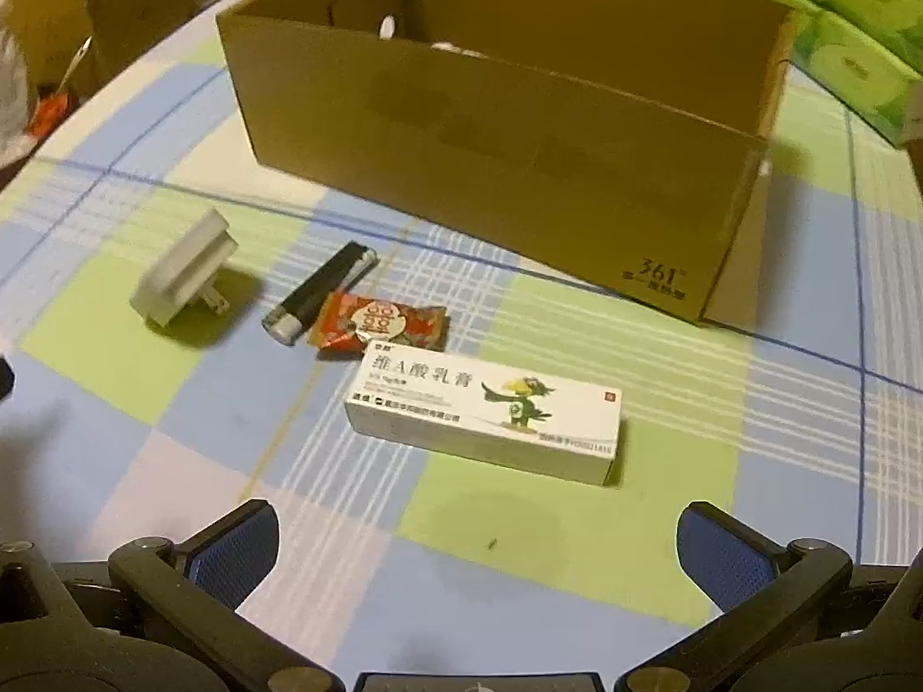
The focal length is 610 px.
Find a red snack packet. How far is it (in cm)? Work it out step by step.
Position in the image: (350, 320)
Opposite edges: (316, 321), (446, 326)
Apparent size = √((446 − 316)² + (326 − 321)²) = 130 px
Physical size ≈ 7.2 cm
Distance from the camera = focal length × physical size ÷ apparent size = 610 × 7.2 ÷ 130 = 33.8 cm
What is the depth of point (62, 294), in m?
0.357
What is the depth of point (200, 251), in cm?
30.7
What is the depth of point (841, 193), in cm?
41.6
